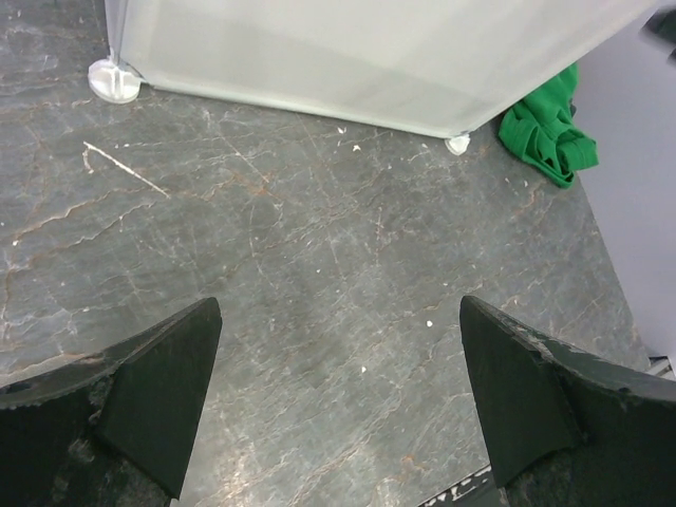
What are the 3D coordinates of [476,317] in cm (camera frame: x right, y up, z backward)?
(4.2, -2.0, -12.9)

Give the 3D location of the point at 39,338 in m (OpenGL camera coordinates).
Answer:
(-0.186, -0.052, -0.249)

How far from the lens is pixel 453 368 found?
426mm

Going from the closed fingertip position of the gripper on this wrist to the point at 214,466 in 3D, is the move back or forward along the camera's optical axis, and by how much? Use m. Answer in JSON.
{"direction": "forward", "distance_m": 0.130}

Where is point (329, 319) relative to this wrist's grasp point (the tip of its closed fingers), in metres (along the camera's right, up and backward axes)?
(-0.011, -0.039, -0.214)

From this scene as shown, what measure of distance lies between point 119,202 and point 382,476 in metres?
0.302

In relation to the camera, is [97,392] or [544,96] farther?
[544,96]

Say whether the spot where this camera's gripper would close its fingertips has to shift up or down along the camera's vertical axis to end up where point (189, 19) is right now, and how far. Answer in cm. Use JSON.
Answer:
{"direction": "up", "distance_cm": 17.8}

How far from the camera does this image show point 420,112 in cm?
45.7

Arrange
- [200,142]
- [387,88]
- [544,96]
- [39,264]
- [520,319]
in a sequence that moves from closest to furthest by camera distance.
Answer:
[39,264], [200,142], [387,88], [520,319], [544,96]

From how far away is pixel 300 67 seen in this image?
1.138 feet

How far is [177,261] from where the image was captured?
308mm

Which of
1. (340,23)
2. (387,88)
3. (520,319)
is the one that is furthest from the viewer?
(520,319)

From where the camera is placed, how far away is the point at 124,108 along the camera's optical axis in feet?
1.055

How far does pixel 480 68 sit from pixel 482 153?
0.199 meters

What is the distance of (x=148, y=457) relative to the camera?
93 millimetres

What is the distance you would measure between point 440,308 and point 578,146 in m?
0.392

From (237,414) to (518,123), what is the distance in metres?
0.545

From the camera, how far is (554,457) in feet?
0.272

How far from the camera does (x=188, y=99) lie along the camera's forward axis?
35.4 centimetres

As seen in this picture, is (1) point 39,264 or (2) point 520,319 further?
(2) point 520,319

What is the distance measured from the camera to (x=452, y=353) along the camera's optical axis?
0.432m

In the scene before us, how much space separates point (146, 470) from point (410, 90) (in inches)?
15.71

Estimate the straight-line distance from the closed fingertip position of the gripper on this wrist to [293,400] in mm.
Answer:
202

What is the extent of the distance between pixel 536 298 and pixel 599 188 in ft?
1.142

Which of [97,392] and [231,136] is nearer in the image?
[97,392]

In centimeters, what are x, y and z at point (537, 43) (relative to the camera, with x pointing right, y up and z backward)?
(17.9, 19.4, -37.8)
